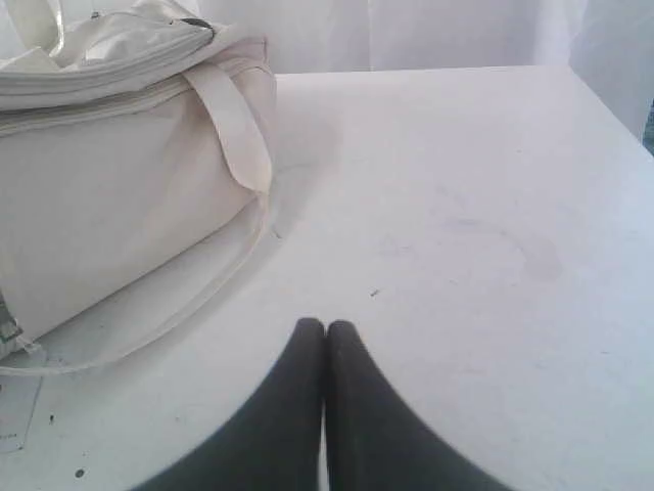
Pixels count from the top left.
The duffel bag at [113, 184]: nearer than 6.3 inches to the end effector's fingertips? Yes or no? No
